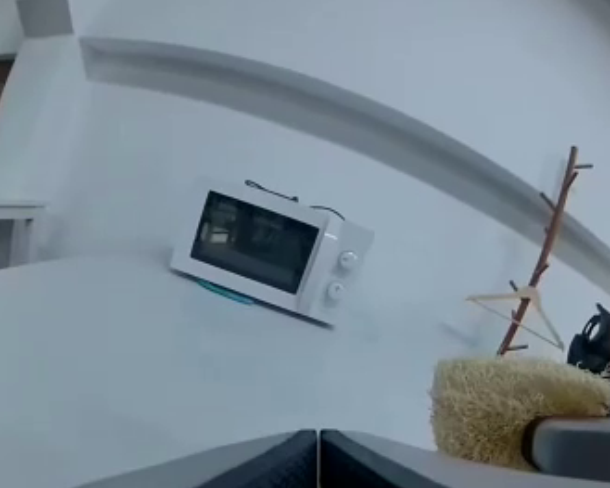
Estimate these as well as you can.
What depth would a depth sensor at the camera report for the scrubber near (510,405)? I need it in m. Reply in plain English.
0.100 meters or so.
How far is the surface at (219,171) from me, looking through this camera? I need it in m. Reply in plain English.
Roughly 1.126 meters from the viewpoint.
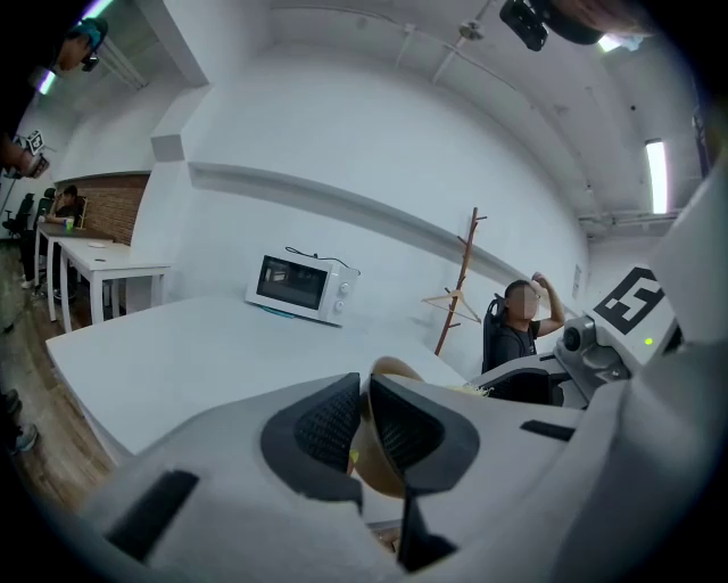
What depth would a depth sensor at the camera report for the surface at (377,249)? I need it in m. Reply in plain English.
1.198 meters or so.
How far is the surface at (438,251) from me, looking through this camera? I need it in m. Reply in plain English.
Roughly 1.280 meters from the viewpoint.
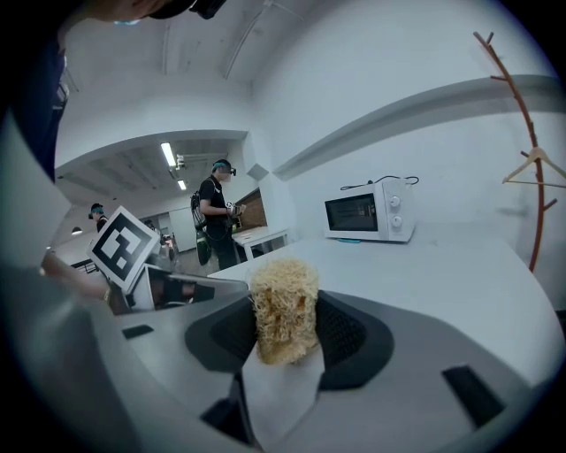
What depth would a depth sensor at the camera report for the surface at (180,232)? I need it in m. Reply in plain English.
4.685 meters or so.
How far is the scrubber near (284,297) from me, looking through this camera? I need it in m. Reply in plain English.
Roughly 0.090 meters from the viewpoint.
